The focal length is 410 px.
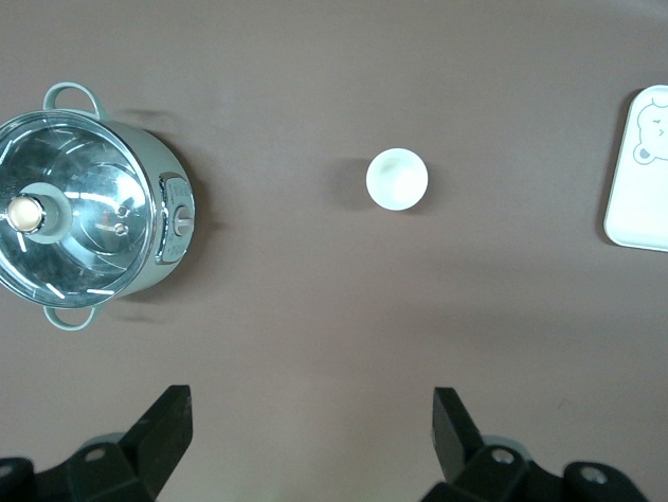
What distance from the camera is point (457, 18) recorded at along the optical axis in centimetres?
56.8

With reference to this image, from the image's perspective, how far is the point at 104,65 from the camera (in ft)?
1.996

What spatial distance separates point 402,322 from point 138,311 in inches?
16.45

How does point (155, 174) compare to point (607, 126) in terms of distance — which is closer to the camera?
point (155, 174)

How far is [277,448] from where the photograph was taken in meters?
0.665

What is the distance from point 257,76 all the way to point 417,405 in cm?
55.2

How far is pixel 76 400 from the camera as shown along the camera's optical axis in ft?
2.225

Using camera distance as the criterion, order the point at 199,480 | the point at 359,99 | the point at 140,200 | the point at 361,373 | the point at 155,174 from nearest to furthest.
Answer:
1. the point at 155,174
2. the point at 140,200
3. the point at 359,99
4. the point at 361,373
5. the point at 199,480

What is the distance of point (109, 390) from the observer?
2.206ft

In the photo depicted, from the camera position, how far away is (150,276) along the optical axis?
55.0 centimetres

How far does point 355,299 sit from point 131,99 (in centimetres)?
44.9

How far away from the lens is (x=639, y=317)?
601 millimetres

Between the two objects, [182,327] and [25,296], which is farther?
[182,327]

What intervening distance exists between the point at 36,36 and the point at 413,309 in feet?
2.269

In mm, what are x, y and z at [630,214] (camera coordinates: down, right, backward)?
(-52, 424, -578)

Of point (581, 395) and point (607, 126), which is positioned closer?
point (607, 126)

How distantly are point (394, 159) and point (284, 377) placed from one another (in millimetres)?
375

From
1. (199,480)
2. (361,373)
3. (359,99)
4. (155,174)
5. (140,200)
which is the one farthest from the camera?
(199,480)

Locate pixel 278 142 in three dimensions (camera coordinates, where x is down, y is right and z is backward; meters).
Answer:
(-0.159, -0.081, -0.605)

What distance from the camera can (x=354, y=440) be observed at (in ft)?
2.146

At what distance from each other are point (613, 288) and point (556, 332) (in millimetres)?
104

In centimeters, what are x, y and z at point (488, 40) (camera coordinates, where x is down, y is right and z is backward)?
(-29.3, 21.6, -56.9)

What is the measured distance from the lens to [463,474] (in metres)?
0.098
